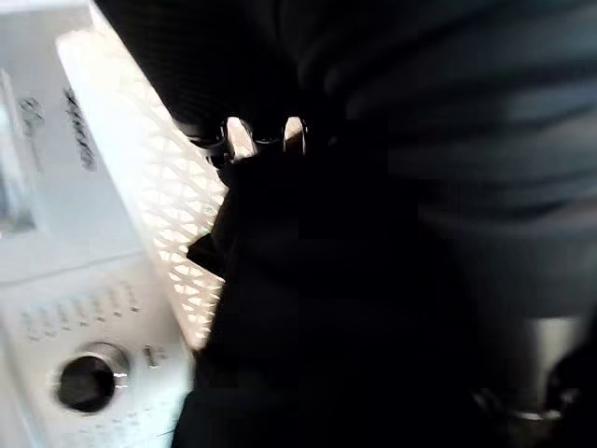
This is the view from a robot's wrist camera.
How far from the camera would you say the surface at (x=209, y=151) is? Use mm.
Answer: 119 millimeters
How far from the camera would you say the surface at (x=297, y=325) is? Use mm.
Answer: 74 millimeters
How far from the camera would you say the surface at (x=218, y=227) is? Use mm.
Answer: 110 millimeters
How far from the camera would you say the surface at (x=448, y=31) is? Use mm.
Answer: 40 millimeters
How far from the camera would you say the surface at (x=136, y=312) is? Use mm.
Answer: 240 millimeters
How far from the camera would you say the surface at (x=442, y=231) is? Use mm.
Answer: 73 millimeters
